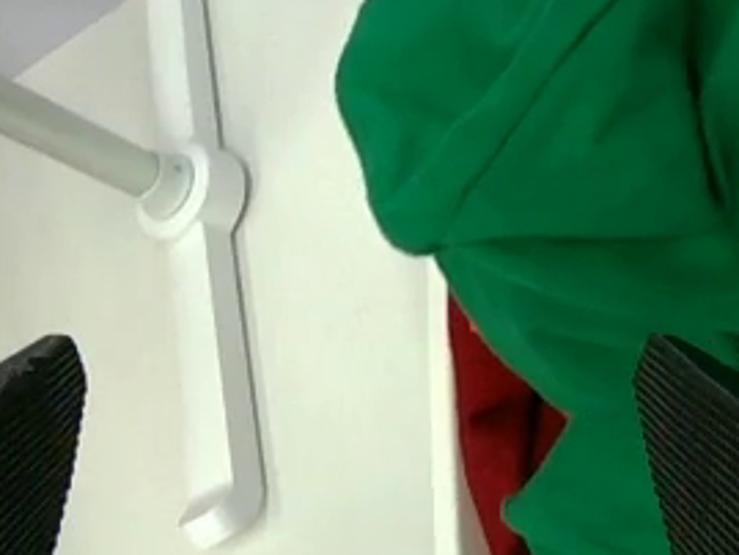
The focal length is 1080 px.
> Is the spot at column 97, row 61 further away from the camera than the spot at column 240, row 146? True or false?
True
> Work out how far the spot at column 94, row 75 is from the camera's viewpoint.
It's roughly 68.1 centimetres from the lens.
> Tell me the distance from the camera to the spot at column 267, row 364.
Roughly 51.1 centimetres.
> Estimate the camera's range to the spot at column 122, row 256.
60.1 centimetres or so.
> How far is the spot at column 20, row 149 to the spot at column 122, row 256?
About 15.2 centimetres, straight-line.
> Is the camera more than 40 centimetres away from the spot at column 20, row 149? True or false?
True
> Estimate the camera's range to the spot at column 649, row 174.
It's roughly 20.2 centimetres from the lens.
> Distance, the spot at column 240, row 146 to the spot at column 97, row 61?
That's roughly 16.7 centimetres.
